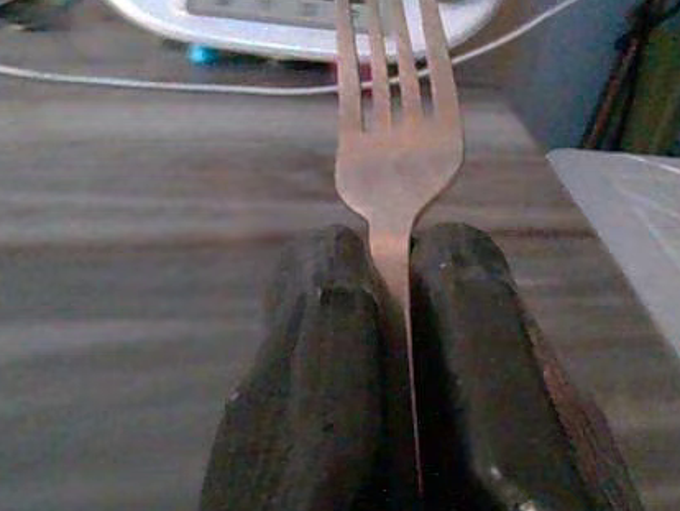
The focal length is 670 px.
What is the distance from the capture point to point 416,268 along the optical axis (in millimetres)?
87

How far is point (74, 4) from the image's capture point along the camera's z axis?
46.8 centimetres

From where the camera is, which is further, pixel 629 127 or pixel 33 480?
pixel 629 127

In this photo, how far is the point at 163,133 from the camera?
0.331 m

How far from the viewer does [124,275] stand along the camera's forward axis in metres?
0.232

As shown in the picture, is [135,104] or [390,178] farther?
[135,104]

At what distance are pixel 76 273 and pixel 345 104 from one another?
0.142 metres

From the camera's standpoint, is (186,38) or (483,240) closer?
(483,240)

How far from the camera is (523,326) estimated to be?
2.81 inches

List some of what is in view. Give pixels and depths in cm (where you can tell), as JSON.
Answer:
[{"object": "white cable", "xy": [56, 78]}, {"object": "metal fork", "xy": [395, 128], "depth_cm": 12.0}]

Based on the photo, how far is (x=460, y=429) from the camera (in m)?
0.063

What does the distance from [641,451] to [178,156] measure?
8.90 inches

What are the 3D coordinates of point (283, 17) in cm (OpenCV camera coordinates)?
(-3.3, -14.1, 38.5)

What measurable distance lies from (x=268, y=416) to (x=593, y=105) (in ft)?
2.166

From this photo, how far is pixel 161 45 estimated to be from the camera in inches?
16.95

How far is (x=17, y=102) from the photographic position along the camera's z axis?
34.0 centimetres

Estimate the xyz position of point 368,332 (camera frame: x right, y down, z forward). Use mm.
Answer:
(3, 8, 70)

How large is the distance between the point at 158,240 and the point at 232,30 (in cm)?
18.1
